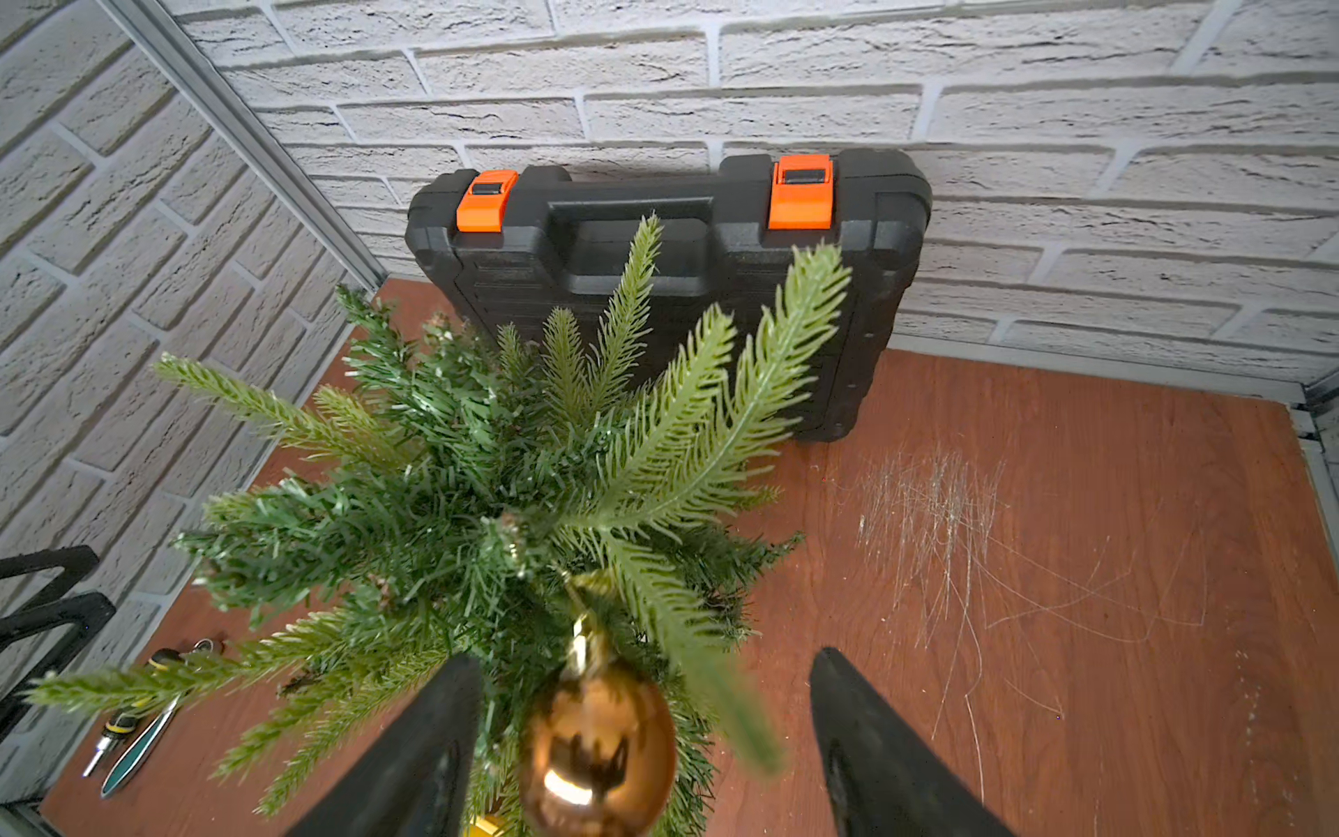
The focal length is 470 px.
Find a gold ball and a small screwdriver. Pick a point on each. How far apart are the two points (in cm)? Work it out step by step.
Gold ball: pixel (597, 739), depth ≈ 11.6 cm
Small screwdriver: pixel (118, 727), depth ≈ 50.6 cm
Difference in the image plane ≈ 60.7 cm
Depth difference = 50.6 - 11.6 = 39.0 cm
Straight-line distance = √(difference in the image plane² + depth difference²) = √(60.7² + 39.0²) = 72.1 cm
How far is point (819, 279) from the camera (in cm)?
11.8
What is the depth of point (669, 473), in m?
0.15
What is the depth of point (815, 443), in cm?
50.2
